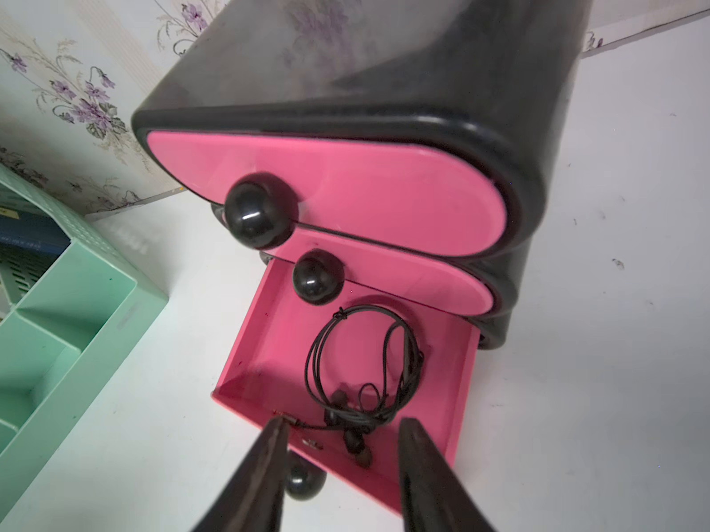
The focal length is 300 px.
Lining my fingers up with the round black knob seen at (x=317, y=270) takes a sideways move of 1.1 cm to the left.
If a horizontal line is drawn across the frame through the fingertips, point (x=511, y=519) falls below it.
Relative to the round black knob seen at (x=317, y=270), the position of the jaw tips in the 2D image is lower.
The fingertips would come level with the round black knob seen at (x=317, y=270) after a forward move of 8.4 cm.
